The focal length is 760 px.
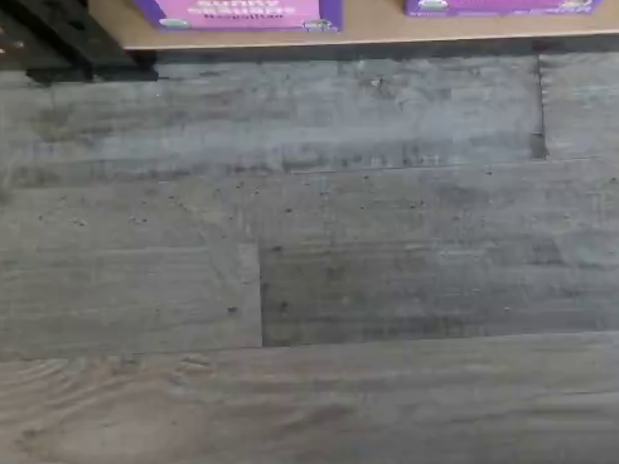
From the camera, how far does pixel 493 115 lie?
0.625 m

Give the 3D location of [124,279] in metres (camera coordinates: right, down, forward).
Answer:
(-0.152, 0.039, 0.633)

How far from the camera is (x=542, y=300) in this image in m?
0.609

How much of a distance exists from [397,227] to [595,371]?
195 millimetres

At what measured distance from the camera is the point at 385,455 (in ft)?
1.993

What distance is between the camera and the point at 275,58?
64.1 centimetres

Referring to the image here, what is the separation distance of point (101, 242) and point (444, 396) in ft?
1.008

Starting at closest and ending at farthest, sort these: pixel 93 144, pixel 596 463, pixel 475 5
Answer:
pixel 475 5
pixel 596 463
pixel 93 144

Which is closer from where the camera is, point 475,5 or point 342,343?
point 475,5

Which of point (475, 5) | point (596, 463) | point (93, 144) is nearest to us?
point (475, 5)

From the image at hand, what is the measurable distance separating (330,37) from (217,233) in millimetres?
184

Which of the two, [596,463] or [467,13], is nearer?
[467,13]

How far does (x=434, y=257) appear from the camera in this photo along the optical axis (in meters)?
0.618

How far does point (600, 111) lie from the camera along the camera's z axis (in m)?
0.620

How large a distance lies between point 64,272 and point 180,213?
0.348 feet

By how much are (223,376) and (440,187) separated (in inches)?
9.26

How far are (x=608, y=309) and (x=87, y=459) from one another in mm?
435

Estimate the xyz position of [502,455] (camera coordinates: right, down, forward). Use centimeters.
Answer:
(15.3, 17.8, 60.1)

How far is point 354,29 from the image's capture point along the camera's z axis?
0.568 meters

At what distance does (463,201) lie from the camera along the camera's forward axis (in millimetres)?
620

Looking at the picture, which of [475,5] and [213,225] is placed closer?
[475,5]

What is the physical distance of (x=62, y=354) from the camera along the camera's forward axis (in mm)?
631

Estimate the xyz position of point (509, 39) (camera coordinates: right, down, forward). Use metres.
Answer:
(0.153, -0.147, 0.575)
